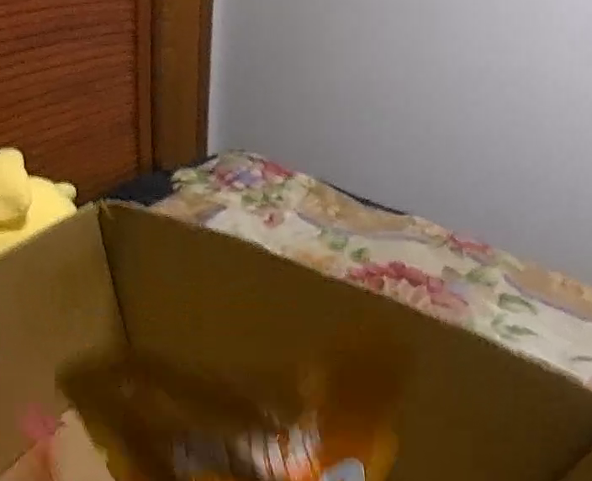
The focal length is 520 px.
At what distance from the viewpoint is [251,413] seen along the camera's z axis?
4.33 inches

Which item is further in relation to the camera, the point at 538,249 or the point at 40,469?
the point at 538,249

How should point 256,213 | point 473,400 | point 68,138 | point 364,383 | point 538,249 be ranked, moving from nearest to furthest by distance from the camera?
point 364,383 < point 473,400 < point 68,138 < point 256,213 < point 538,249

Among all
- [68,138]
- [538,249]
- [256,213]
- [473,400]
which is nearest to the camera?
[473,400]

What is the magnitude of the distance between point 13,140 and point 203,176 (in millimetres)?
500

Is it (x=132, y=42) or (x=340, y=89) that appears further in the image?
(x=340, y=89)

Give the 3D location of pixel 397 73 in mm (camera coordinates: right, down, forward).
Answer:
(373, -630, 1828)

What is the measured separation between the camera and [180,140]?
6.819 feet

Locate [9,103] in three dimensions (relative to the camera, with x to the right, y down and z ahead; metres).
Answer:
(-0.518, -0.286, 0.844)

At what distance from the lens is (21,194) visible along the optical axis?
0.623 meters

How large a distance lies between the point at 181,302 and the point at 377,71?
5.740 ft

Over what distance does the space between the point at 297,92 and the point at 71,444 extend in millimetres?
1925

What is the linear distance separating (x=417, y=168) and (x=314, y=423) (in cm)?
191.9

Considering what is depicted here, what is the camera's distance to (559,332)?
0.944 meters

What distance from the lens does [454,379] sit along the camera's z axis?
0.713 ft

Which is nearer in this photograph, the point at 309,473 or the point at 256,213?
the point at 309,473

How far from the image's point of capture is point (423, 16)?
169.1 centimetres

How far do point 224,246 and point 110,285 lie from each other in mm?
100

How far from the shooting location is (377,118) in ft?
6.369

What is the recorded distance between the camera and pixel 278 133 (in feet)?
7.122

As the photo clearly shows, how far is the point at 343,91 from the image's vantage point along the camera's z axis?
76.97 inches

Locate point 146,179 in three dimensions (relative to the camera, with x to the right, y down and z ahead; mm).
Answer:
(-346, -154, 1187)

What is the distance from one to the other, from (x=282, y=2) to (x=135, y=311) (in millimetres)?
1880
